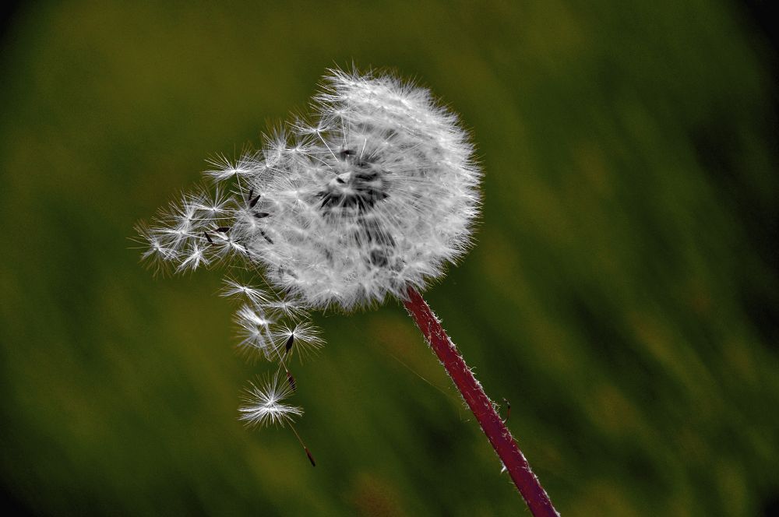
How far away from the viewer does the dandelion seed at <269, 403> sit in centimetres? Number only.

9.7

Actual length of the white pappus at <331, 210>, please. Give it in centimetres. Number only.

5.5

